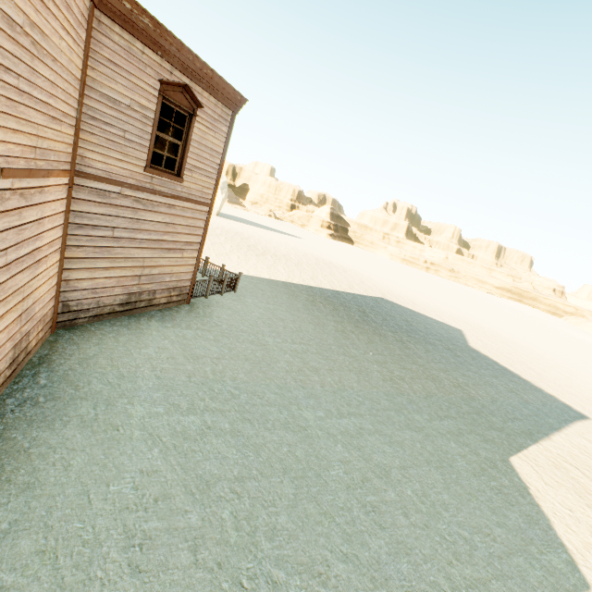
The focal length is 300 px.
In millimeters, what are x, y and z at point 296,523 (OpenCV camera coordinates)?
(7, 3506, 4570)

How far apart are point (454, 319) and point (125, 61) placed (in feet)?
93.7

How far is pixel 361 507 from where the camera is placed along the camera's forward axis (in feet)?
17.1

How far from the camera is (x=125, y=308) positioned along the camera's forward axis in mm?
8586

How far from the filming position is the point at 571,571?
5391 mm

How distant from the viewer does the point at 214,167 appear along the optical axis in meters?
9.45

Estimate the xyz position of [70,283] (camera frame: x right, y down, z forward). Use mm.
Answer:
(-5273, -292, 6930)

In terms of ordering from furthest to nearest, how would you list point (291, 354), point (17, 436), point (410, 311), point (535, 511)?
point (410, 311)
point (291, 354)
point (535, 511)
point (17, 436)

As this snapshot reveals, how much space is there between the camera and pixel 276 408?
6992 mm

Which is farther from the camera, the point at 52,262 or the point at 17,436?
the point at 52,262

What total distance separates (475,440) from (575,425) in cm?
749

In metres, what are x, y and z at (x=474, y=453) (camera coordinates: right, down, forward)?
(4.75, 4.21, 7.90)

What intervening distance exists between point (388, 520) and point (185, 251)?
886 cm

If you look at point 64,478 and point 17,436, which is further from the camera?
point 17,436

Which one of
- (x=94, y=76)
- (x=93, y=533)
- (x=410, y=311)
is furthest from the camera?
(x=410, y=311)

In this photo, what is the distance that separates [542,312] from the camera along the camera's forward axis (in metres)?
74.1

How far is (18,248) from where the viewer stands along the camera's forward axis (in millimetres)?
4508

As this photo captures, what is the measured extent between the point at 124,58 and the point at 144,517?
325 inches

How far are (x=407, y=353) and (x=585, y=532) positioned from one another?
7814 millimetres

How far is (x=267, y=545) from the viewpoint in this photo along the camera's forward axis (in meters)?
4.14

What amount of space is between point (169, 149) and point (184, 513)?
1053 centimetres

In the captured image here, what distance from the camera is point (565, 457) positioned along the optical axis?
9.36 metres

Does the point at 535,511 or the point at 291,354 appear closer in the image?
the point at 535,511
